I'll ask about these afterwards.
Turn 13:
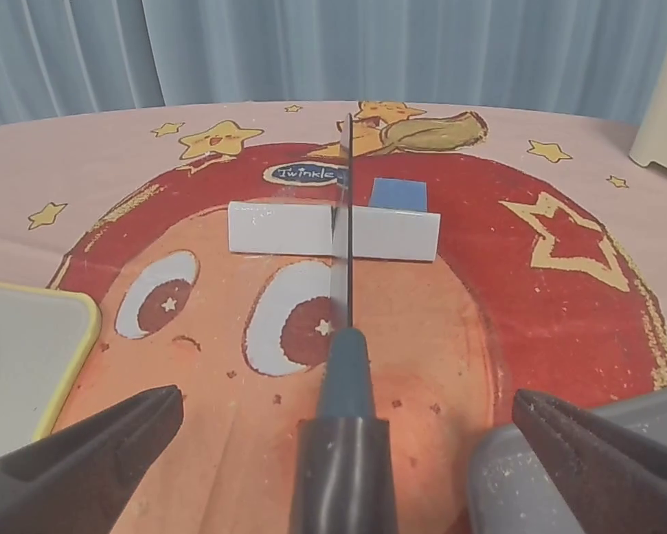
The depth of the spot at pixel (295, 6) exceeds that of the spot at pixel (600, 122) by 0.372 m.
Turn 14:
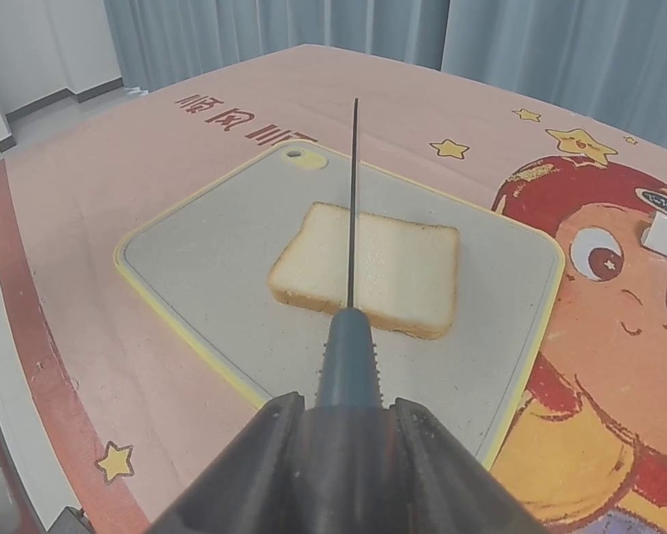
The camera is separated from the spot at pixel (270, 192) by 0.268 m.
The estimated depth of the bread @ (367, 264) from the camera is 0.199 m.
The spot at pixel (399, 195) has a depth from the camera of 0.259 m.
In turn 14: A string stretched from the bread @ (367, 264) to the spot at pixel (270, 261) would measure 0.060 m.
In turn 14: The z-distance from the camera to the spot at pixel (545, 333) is 0.178 m.
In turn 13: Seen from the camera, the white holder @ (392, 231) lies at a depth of 0.182 m.
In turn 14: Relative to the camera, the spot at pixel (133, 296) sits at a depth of 0.204 m.
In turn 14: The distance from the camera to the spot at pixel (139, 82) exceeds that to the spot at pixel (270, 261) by 2.270 m.
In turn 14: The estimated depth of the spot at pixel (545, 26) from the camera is 0.668 m.
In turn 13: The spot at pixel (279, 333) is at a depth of 0.163 m.
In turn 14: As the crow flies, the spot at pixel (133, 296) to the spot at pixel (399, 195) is 0.194 m.
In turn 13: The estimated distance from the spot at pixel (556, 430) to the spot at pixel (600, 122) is 0.392 m.
